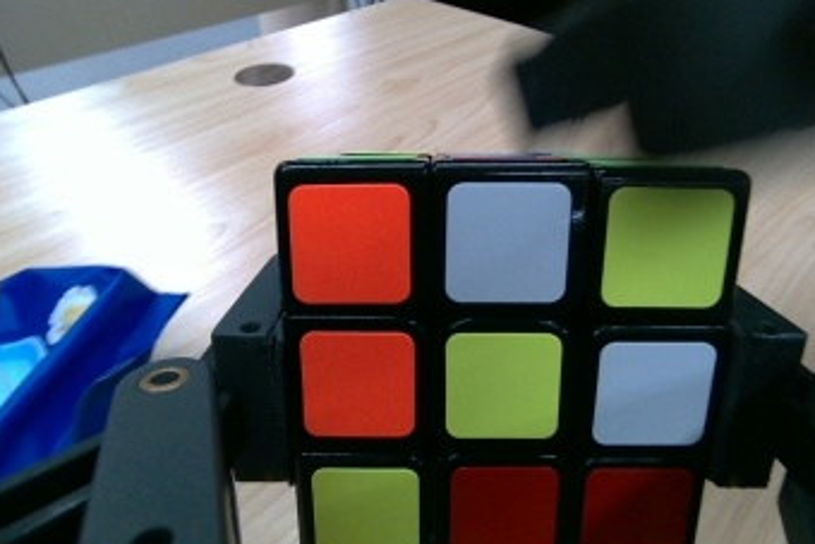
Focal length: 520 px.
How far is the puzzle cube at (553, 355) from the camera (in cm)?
7.4
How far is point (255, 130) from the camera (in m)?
0.363
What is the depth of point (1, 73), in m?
1.237
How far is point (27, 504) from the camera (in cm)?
6.2
